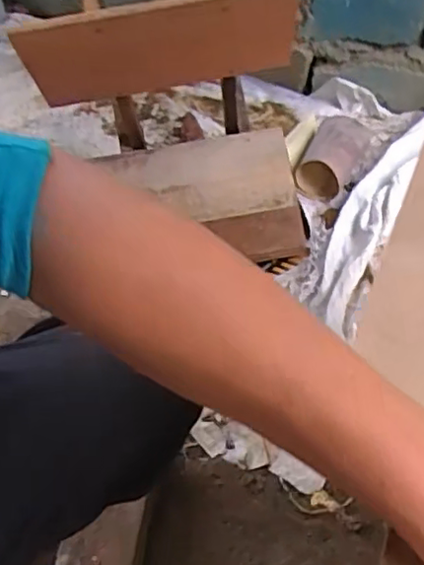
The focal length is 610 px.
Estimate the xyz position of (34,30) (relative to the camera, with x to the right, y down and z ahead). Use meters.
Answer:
(-0.214, -0.304, 0.806)

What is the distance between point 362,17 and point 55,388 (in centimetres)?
107.1

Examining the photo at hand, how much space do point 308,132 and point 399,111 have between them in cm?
26.2

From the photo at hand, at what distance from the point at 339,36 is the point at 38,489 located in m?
1.12

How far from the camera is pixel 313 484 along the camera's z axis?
0.82 meters

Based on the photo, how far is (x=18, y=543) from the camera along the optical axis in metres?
0.50

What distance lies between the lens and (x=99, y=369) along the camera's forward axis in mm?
500

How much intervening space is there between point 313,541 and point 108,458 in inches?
15.17

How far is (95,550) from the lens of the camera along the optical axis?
2.481 ft

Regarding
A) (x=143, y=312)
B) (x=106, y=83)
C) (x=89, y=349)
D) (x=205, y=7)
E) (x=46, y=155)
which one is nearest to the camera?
(x=143, y=312)

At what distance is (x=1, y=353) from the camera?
52.2 cm

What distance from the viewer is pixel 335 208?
1.16m

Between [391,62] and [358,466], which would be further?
[391,62]

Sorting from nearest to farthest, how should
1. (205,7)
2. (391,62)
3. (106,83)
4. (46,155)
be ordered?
(46,155)
(205,7)
(106,83)
(391,62)

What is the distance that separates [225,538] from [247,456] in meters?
0.12

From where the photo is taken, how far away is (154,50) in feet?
2.83

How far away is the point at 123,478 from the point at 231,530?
344 mm

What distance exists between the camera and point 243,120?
118.1 cm

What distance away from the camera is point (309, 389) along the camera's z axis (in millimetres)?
227

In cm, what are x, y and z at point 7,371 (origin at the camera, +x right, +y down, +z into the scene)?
(-16.3, 7.3, 50.2)

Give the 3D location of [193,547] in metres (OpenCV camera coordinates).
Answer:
(-0.025, 0.358, 0.800)

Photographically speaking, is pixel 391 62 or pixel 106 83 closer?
pixel 106 83

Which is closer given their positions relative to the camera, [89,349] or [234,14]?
[89,349]
